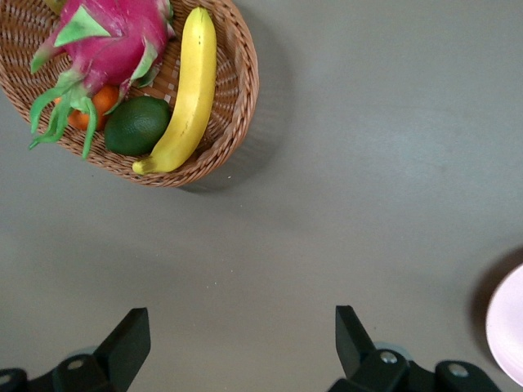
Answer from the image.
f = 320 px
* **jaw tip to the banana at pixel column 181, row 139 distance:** 254 mm
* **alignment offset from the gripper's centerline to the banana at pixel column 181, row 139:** 83 mm left, then 103 mm up
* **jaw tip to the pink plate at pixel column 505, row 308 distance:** 384 mm
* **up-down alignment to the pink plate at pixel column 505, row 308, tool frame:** 101 mm down
